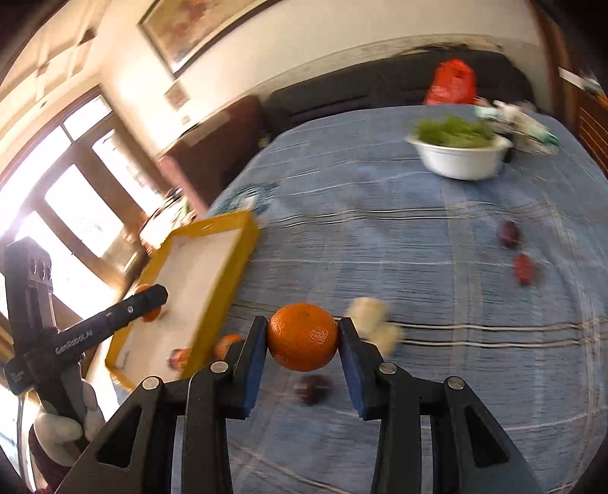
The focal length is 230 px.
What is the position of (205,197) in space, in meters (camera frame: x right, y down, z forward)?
(-0.618, -0.425, 1.385)

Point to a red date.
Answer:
(524, 268)

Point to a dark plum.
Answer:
(507, 234)

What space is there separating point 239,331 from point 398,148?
0.408m

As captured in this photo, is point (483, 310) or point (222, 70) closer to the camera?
point (483, 310)

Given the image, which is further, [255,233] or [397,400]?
[255,233]

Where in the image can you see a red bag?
[452,81]

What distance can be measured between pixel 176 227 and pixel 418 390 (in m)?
2.006

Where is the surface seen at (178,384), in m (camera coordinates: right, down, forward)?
(-0.045, 0.045, 0.069)

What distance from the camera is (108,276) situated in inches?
89.84

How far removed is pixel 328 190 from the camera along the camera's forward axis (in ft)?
1.219

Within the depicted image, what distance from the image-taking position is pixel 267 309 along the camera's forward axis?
26.8cm

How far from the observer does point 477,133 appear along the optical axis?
0.220 metres

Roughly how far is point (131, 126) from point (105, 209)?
4.148 ft

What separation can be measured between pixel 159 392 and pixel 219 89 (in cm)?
238.1

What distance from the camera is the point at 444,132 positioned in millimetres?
233

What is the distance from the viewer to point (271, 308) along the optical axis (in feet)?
0.877

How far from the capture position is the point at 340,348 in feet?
0.346

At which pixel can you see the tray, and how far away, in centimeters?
[231, 273], 30.5 centimeters

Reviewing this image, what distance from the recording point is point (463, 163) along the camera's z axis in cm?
21.7

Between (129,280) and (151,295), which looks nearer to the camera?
(151,295)
